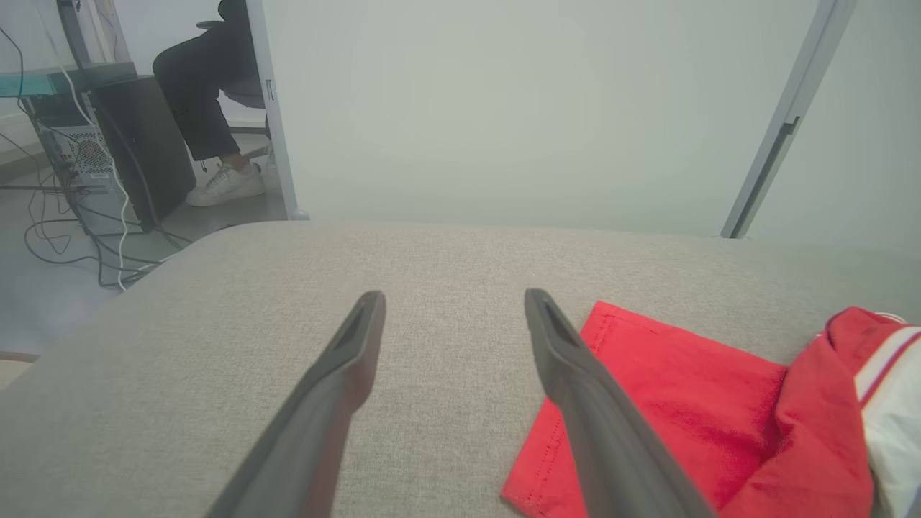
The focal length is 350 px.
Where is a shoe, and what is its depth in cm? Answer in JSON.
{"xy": [232, 184], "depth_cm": 146.4}
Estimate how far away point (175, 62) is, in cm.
115.8
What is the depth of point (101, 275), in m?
0.973
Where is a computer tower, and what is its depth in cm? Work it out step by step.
Pixel: (126, 106)
Edges: (90, 89), (150, 230)
Apparent span = sqrt((150 - 90)^2 + (230 - 89)^2) = 153 px
Physical span ≈ 44.6 cm
Distance from the camera = focal length * physical span / apparent span = 350 * 44.6 / 153 = 102.0 cm
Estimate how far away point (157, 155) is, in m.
1.228
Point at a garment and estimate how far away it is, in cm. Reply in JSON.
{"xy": [209, 62], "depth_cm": 122.8}
